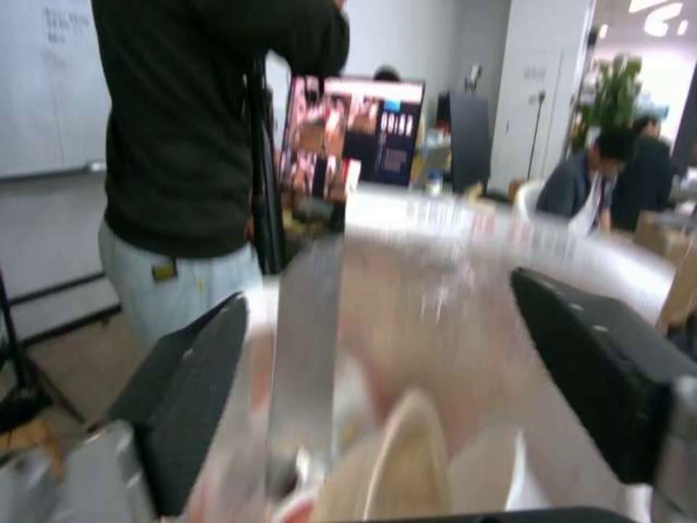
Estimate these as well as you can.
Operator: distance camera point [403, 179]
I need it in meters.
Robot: 1.5 metres
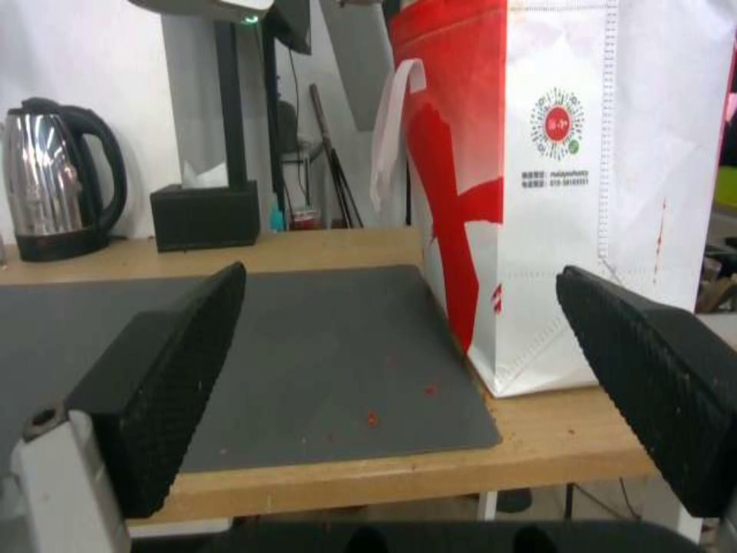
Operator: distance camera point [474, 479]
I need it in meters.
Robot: 0.3 metres
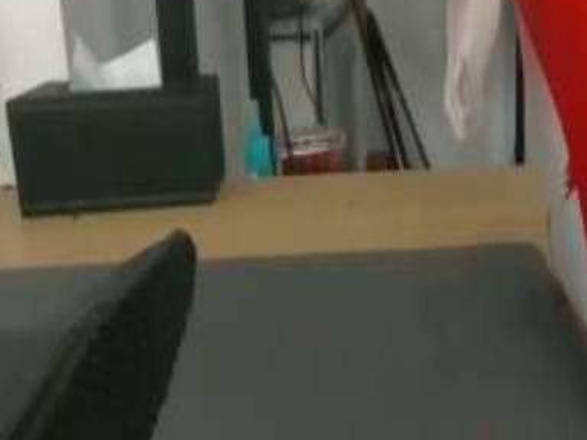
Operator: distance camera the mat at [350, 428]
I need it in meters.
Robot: 0.4 metres
